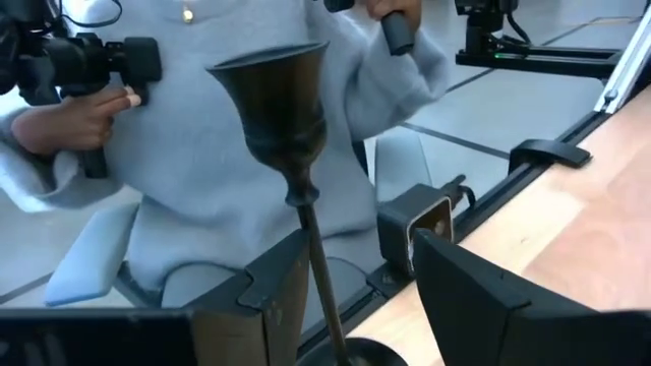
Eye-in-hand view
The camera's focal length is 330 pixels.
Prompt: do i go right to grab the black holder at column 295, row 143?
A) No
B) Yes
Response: A

